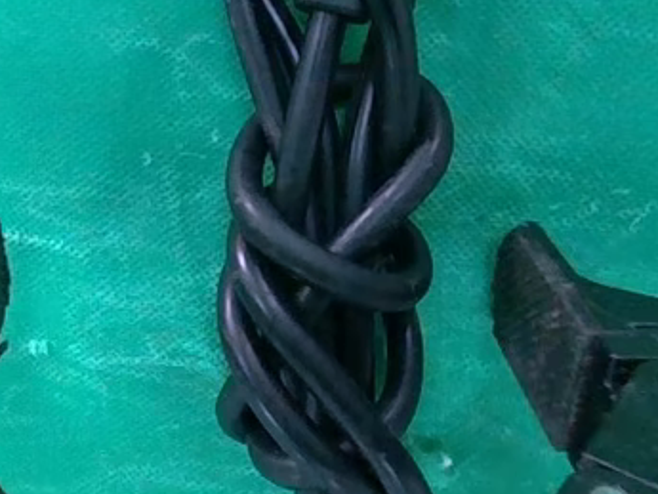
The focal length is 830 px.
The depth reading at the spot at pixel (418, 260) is 14.5 centimeters.
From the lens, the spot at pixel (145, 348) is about 16.8 centimeters away.
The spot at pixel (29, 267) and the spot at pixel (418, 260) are 8.0 centimeters apart.
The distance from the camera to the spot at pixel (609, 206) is 15.6 centimeters.
